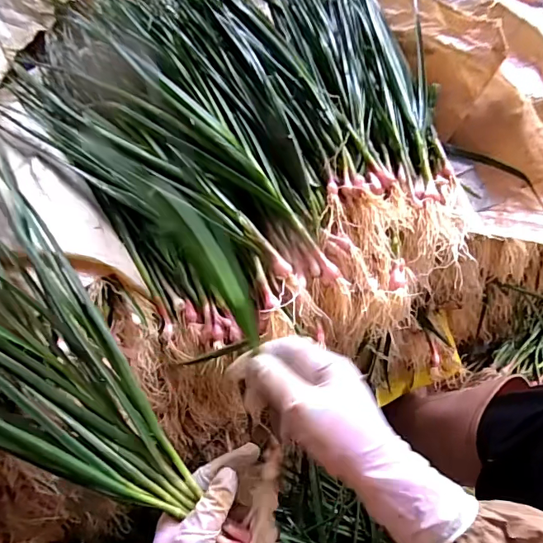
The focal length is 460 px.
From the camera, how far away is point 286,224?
507 mm

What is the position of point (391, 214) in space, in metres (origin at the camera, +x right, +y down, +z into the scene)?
(0.132, -0.057, 0.506)

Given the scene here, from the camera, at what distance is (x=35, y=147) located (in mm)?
549

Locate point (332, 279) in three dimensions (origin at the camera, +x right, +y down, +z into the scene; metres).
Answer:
(0.064, 0.011, 0.473)

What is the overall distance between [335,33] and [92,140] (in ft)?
1.083

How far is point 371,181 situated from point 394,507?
34.5cm

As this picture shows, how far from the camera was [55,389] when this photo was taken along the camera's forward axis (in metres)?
0.376

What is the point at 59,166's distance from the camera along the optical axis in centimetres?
54.7

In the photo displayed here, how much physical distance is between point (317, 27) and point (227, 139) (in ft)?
0.757

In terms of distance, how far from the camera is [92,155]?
1.805 feet

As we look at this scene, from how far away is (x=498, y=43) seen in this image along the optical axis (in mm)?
561

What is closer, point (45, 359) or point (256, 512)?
point (256, 512)

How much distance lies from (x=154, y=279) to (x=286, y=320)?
0.170 metres

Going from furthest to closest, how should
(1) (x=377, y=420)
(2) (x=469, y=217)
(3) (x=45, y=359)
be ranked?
(2) (x=469, y=217)
(3) (x=45, y=359)
(1) (x=377, y=420)

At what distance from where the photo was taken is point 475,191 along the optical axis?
57.3 centimetres

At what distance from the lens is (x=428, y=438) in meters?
0.625

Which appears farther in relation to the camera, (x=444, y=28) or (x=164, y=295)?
(x=444, y=28)

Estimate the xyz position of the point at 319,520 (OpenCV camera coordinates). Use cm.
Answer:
(6.7, 34.5, 58.6)

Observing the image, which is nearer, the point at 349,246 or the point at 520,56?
the point at 349,246

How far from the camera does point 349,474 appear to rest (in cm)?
30.0

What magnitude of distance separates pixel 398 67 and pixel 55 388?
0.541 meters

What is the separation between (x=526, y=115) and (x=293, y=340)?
422mm

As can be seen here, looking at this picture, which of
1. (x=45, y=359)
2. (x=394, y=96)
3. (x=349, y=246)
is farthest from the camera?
(x=394, y=96)
